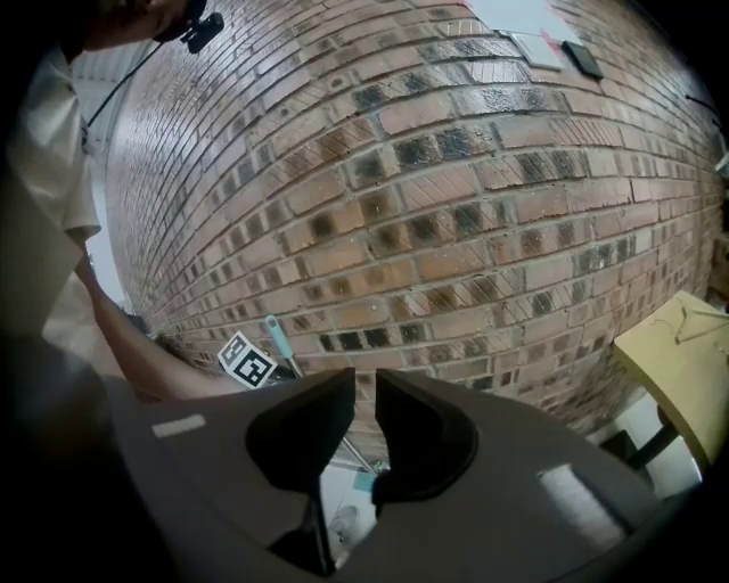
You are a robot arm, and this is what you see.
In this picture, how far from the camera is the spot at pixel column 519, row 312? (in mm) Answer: That's 253 mm.
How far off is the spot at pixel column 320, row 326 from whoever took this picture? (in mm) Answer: Depth: 369 mm.
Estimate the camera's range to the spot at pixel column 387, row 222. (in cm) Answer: About 26.3 cm from the camera.
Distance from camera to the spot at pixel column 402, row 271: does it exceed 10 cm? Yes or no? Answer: Yes.
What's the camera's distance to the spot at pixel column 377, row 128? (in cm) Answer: Approximately 21.2 cm.
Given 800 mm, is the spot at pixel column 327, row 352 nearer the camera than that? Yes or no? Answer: Yes.
